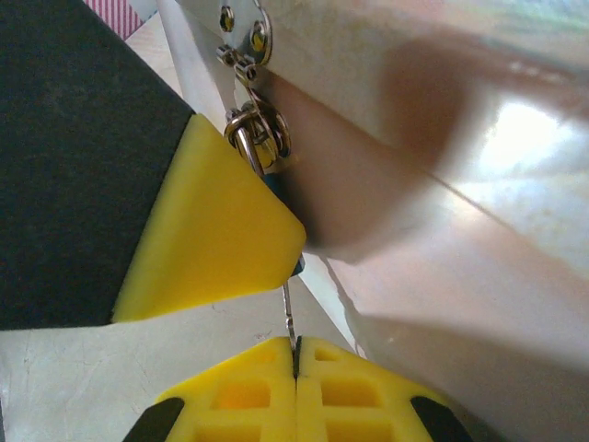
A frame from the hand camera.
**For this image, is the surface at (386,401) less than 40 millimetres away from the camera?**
Nope

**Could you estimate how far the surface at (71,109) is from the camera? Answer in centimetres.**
Roughly 4.8 centimetres

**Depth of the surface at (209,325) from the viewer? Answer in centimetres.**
Roughly 21.1 centimetres

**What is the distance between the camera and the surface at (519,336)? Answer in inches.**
Roughly 1.7 inches

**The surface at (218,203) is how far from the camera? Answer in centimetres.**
Roughly 5.9 centimetres

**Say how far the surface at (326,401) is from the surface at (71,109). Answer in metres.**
Roughly 0.067 metres

